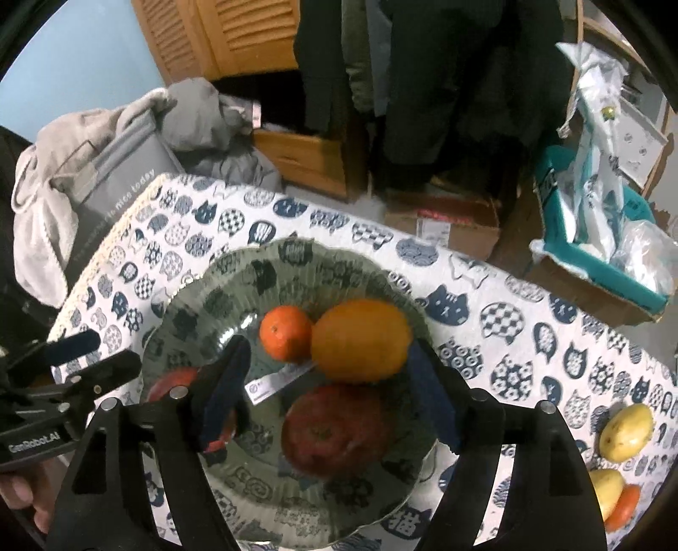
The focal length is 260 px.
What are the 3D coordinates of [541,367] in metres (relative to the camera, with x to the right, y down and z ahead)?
(0.177, 0.077, 0.153)

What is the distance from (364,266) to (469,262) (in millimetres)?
99

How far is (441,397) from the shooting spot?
0.248 feet

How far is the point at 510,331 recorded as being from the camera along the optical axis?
17.3 cm

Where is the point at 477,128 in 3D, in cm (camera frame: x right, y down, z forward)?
(26.3, -25.6, 35.2)

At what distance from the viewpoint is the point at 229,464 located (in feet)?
0.579

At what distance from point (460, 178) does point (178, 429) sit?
0.752 meters

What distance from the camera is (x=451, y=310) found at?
0.203 m

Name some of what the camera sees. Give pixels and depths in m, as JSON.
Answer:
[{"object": "small mandarin", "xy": [286, 333], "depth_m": 0.191}, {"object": "paper tag", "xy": [276, 379], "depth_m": 0.211}]

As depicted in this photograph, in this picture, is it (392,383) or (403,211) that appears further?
(403,211)

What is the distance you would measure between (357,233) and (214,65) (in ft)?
2.377

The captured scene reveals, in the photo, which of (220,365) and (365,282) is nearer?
(220,365)

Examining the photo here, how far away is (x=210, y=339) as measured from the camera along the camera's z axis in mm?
245

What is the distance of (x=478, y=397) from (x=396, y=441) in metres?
0.116

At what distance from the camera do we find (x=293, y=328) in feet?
0.632

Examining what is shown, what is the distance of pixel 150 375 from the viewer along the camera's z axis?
0.186 metres

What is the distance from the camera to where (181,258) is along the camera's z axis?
296 millimetres

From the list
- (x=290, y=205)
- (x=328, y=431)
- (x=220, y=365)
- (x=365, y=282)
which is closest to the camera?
(x=220, y=365)
